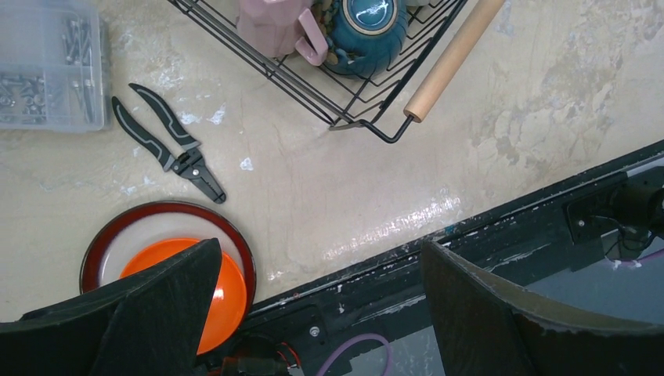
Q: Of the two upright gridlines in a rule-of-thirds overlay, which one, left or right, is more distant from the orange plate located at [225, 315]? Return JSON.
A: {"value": "right"}
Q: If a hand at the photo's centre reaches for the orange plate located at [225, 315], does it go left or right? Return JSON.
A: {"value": "left"}
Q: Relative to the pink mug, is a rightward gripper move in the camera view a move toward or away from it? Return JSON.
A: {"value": "away from"}
